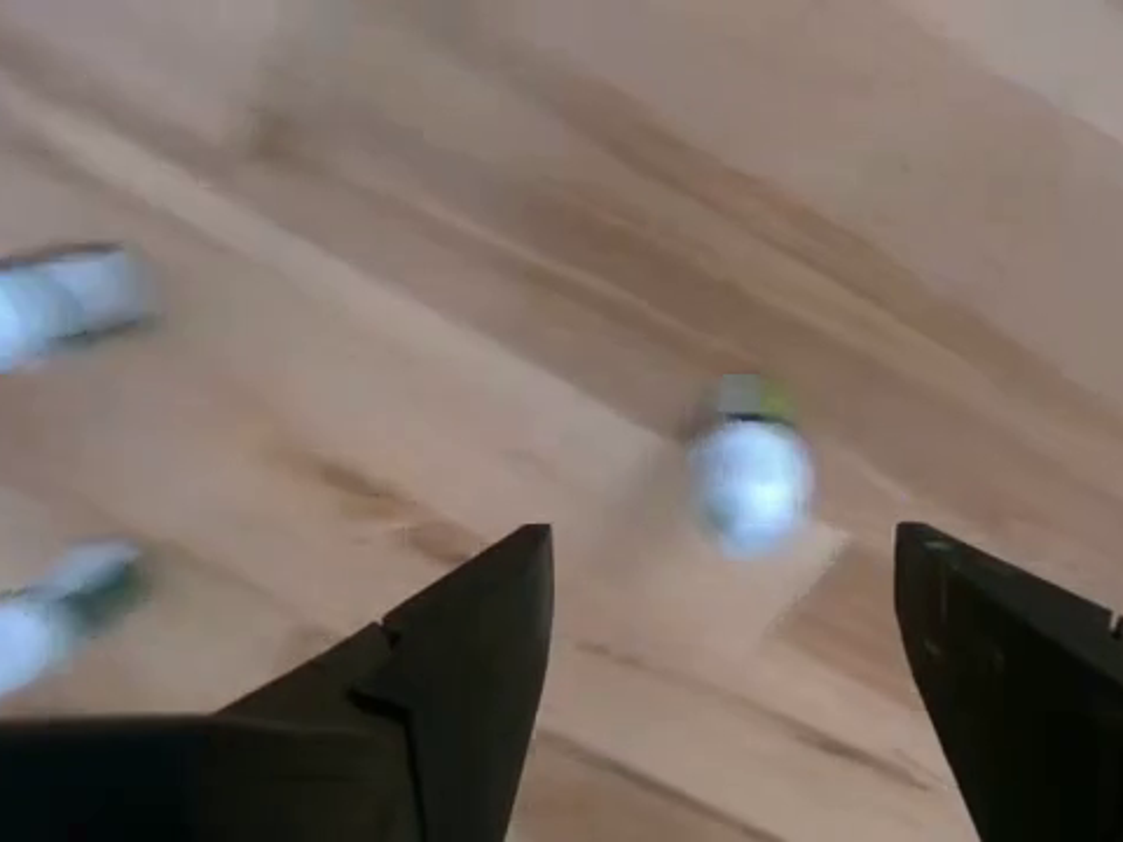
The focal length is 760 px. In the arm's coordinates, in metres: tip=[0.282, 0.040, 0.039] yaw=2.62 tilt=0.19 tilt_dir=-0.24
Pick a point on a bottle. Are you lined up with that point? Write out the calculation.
Bottle: at (22, 635)
Spot straight below the gripper: (735, 524)
Offset right in the image ≈ -0.149 m
Offset up in the image ≈ -0.045 m
Image right, in the arm's axes = (cos(yaw), sin(yaw)) = (cos(2.62), sin(2.62)) = (-0.867, 0.498)
Image up, in the arm's axes = (-sin(yaw), cos(yaw)) = (-0.498, -0.867)
Move = offset right * image right + offset up * image up = -0.149 * (-0.867, 0.498) + (-0.045) * (-0.498, -0.867) = (0.152, -0.035) m
Goal = tip + move = (0.282, 0.040) + (0.152, -0.035) = (0.434, 0.005) m
Distance to move = sqrt(0.152^2 + (-0.035)^2) = 0.156 m
Lined up (within 0.02 m)? 0.156 >= 0.02, so no
